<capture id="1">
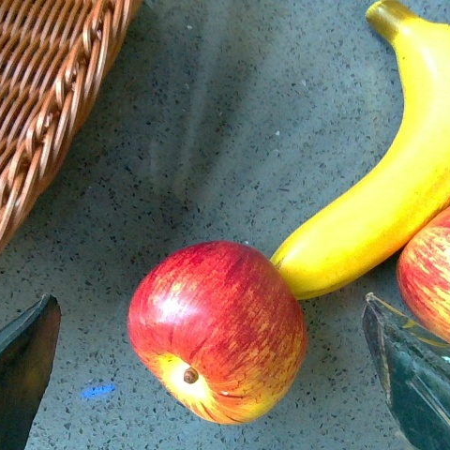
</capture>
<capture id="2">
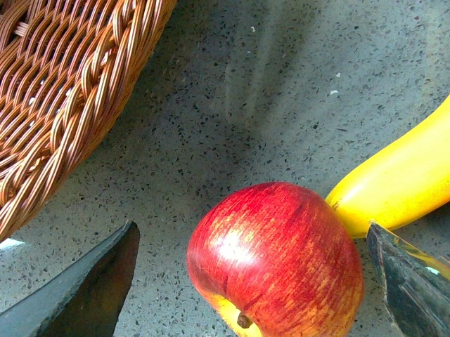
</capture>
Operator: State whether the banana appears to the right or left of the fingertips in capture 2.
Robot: Right
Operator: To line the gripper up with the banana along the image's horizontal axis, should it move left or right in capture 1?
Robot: Right
